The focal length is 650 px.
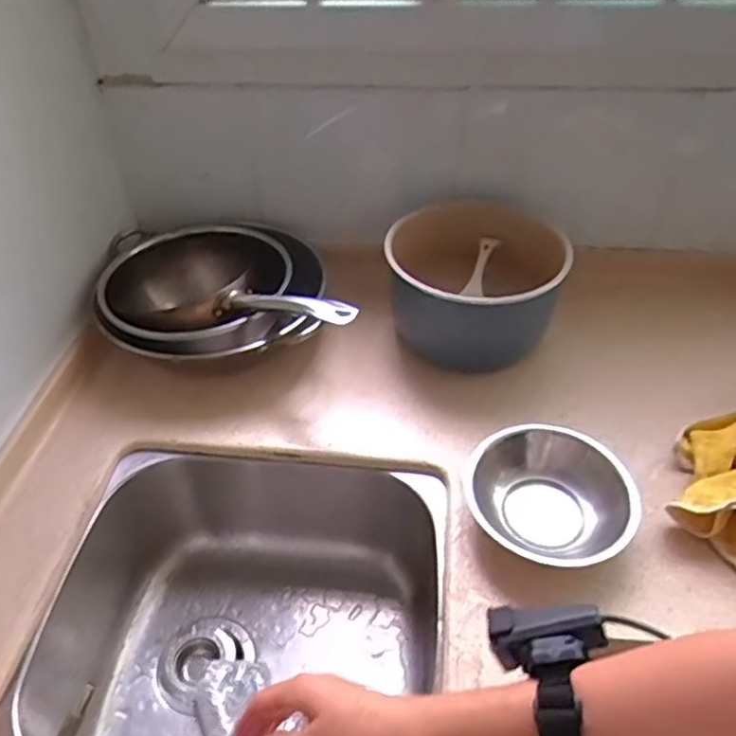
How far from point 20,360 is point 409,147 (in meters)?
0.71

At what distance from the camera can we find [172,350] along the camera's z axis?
2.657ft

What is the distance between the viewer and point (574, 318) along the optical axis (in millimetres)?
1123

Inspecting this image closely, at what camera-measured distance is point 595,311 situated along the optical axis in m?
1.10

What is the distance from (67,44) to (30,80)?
0.07 m

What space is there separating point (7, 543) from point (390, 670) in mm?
433

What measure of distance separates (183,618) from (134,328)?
1.172 feet

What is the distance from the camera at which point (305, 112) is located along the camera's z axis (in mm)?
1053

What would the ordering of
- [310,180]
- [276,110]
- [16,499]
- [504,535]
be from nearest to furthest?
[504,535] < [16,499] < [276,110] < [310,180]

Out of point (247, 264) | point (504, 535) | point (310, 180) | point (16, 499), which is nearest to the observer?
point (504, 535)

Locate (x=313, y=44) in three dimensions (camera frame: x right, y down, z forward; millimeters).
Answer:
(-75, -443, 891)

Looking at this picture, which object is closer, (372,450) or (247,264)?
(372,450)

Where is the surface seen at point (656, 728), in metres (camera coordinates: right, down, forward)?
(0.157, 0.196, 0.352)

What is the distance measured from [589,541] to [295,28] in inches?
28.71

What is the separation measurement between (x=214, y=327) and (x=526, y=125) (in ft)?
1.88

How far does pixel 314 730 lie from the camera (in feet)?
1.36

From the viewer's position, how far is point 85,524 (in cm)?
67.9

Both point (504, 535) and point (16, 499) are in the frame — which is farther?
point (16, 499)

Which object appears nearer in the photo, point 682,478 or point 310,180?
point 682,478

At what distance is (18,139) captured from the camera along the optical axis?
0.91m

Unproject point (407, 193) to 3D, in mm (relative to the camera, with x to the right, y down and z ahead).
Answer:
(76, -332, 1236)

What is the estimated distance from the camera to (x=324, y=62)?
926mm

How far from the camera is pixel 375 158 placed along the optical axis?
113.7 centimetres
